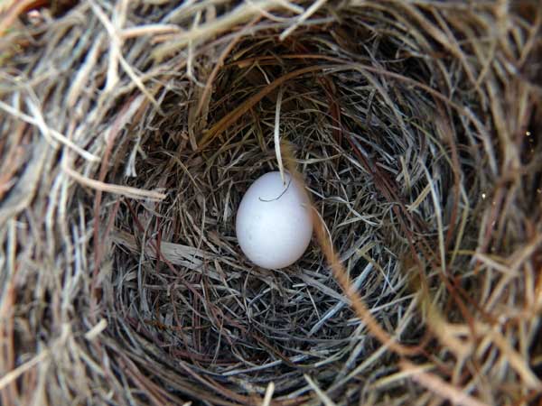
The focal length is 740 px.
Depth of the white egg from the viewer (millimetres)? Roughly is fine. 140 mm.
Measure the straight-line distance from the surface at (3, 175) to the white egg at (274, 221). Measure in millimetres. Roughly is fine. The distance is about 50 mm.
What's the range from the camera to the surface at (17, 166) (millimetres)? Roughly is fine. The camera is 114 mm from the surface at (17, 166).
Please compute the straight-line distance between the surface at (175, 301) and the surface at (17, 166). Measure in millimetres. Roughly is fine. About 45 mm, straight-line.
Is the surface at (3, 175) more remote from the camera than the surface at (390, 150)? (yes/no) No.
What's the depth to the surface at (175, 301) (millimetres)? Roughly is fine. That's 145 mm.
